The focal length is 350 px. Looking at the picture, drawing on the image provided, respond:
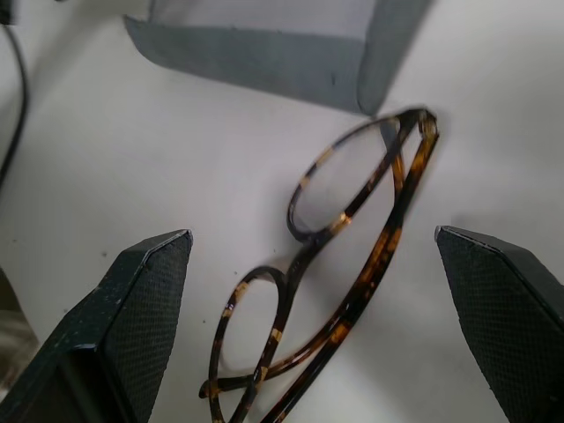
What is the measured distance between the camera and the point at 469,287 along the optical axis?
0.277 feet

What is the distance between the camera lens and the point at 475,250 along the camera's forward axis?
82mm

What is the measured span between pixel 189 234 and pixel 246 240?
49 mm

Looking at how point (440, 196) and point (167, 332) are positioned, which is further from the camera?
point (440, 196)

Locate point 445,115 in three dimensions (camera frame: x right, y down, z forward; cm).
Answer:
(5.9, -3.4, 12.2)

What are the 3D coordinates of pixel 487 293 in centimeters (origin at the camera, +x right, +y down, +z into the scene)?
(4.7, 1.8, 7.7)

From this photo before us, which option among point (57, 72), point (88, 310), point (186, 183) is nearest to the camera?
point (88, 310)

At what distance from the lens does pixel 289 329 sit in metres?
0.13

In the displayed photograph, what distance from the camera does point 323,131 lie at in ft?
0.47

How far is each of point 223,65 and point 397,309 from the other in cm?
13.7

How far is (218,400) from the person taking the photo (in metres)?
0.13

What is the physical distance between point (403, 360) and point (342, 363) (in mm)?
20

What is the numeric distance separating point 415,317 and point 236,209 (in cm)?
8.5

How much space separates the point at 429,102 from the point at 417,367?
0.09 metres

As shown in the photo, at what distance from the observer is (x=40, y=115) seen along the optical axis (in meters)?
0.28

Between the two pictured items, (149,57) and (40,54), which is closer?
(149,57)

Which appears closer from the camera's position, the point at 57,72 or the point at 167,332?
the point at 167,332

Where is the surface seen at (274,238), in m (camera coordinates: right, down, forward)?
(-0.001, 0.011, 0.142)

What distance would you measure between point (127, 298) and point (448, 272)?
7.8 cm

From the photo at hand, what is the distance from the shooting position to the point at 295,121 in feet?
0.50

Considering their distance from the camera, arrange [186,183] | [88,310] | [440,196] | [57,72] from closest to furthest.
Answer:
1. [88,310]
2. [440,196]
3. [186,183]
4. [57,72]

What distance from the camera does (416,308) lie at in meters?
0.11

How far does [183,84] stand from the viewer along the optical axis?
0.669 ft
